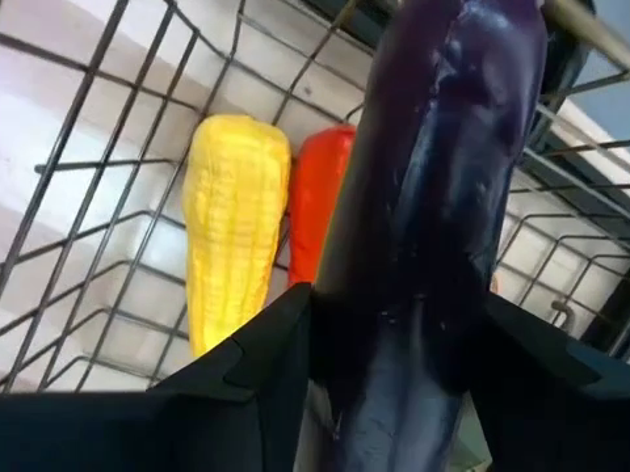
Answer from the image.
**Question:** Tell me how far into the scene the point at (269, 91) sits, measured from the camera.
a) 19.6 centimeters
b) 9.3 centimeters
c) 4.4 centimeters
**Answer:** a

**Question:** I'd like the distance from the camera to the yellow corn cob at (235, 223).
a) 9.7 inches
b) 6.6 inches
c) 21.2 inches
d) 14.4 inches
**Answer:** b

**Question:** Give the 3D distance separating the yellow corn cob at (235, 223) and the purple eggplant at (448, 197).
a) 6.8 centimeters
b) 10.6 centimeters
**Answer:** b

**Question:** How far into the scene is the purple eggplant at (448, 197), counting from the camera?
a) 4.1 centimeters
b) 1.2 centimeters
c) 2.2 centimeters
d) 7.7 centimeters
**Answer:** d

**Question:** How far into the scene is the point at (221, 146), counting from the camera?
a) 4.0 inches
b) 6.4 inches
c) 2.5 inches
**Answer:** b

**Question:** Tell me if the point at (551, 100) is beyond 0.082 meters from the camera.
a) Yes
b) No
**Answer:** a

